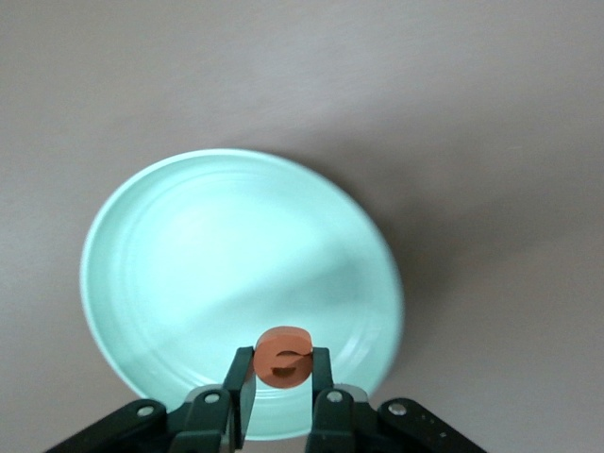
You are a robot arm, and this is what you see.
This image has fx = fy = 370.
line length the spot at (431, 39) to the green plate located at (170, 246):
19.6 centimetres.
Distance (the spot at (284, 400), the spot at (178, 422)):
15.7 centimetres.
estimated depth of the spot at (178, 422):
11.1 centimetres.
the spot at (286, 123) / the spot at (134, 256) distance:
13.0 centimetres.
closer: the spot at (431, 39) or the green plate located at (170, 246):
The spot at (431, 39).
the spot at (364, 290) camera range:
22.2 centimetres.
